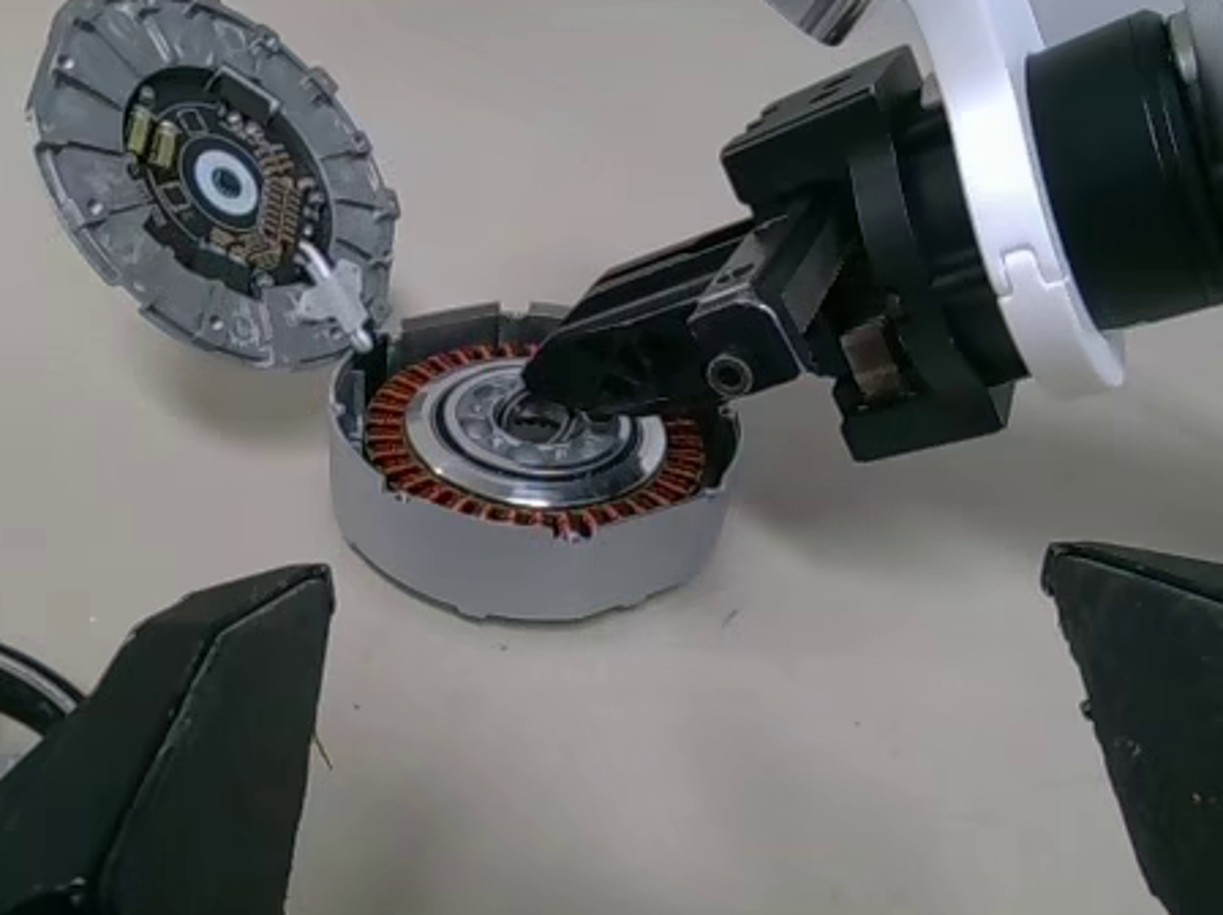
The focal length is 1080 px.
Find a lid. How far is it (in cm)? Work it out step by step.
Location: (208, 172)
Endpoints: (47, 50), (387, 309)
Apparent span = √((387 − 47)² + (309 − 50)²) = 427 px
Actual span ≈ 8.5 cm
Distance = focal length × actual span ÷ apparent span = 1080 × 8.5 ÷ 427 = 21.5 cm
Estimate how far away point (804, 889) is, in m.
0.180
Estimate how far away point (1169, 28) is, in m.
0.145
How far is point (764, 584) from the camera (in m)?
0.241
